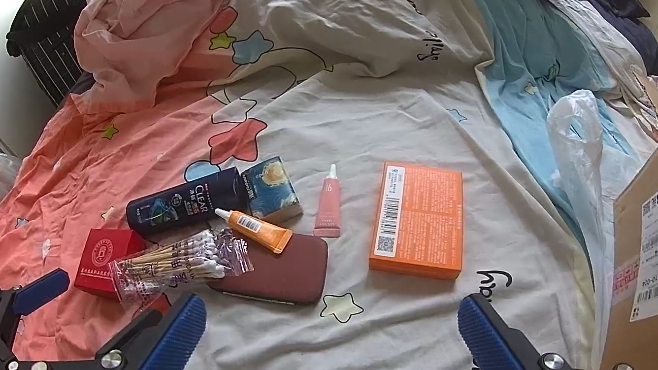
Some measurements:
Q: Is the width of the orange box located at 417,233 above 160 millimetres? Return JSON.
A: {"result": false}
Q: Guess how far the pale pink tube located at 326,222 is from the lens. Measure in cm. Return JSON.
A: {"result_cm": 27.3}
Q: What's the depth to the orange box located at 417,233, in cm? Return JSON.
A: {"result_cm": 23.8}
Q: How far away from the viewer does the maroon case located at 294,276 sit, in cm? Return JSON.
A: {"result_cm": 24.0}
